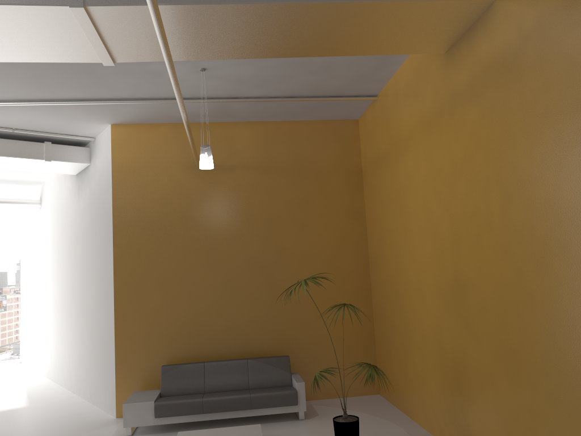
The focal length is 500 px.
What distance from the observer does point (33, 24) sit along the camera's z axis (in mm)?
3951

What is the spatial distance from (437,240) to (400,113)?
1.88m

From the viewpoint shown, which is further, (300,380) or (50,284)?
(50,284)

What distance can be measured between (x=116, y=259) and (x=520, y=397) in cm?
591

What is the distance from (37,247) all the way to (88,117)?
246 inches

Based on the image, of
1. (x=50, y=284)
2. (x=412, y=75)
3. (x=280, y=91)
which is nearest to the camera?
(x=412, y=75)

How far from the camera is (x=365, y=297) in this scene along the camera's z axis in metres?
8.14

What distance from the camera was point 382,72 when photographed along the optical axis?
258 inches

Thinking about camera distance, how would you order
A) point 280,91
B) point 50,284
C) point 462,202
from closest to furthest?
1. point 462,202
2. point 280,91
3. point 50,284

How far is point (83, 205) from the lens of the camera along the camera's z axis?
919 centimetres

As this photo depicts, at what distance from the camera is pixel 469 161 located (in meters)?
4.70

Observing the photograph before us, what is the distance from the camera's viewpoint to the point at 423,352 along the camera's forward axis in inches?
238

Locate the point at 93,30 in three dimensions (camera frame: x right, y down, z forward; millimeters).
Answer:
(-1579, -1507, 4042)

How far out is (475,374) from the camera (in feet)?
15.7

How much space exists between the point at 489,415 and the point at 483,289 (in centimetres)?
113

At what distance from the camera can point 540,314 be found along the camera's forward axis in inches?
146

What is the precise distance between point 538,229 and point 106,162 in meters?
6.60

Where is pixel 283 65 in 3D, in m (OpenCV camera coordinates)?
(-0.08, -1.86, 6.16)

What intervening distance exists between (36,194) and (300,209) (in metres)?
7.99

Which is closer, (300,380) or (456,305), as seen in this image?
(456,305)

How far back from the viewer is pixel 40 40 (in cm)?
420

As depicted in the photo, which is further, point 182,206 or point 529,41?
point 182,206

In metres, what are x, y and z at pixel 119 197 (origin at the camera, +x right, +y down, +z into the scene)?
(-2.68, -0.32, 7.87)
